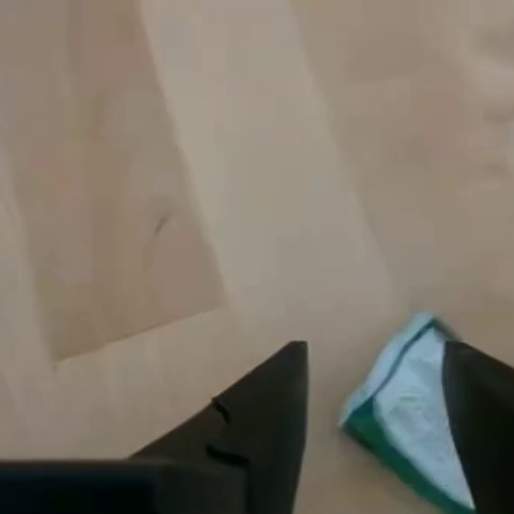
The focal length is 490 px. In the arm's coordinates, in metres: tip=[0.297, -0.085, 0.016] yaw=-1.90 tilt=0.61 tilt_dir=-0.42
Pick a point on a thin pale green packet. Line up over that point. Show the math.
Thin pale green packet: pixel (393, 417)
Where the gripper would land: (358, 369)
Error right in the picture ~ 0.010 m
Error up in the picture ~ -0.013 m
Picture right, in the arm's axes = (cos(yaw), sin(yaw)) = (cos(-1.90), sin(-1.90)) = (-0.323, -0.946)
Picture up, in the arm's axes = (-sin(yaw), cos(yaw)) = (0.946, -0.323)
Move = error right * picture right + error up * picture up = 0.010 * (-0.323, -0.946) + (-0.013) * (0.946, -0.323) = (-0.016, -0.005) m
New position = tip + move = (0.297, -0.085) + (-0.016, -0.005) = (0.281, -0.090) m
Length of the move = sqrt((-0.016)**2 + (-0.005)**2) = 0.017 m
Already lined up (within 0.02 m)? 0.017 < 0.02, so yes
